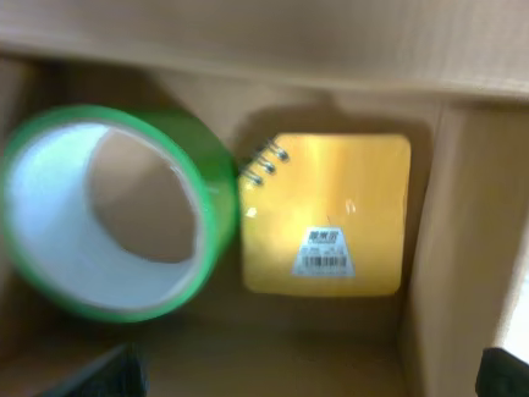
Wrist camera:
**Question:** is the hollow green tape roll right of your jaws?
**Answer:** nope

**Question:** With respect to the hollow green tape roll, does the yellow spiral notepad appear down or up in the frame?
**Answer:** up

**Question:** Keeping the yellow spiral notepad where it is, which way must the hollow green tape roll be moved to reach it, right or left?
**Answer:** right

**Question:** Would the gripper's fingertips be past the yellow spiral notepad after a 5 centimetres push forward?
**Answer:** nope

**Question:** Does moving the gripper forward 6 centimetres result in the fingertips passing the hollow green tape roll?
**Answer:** nope

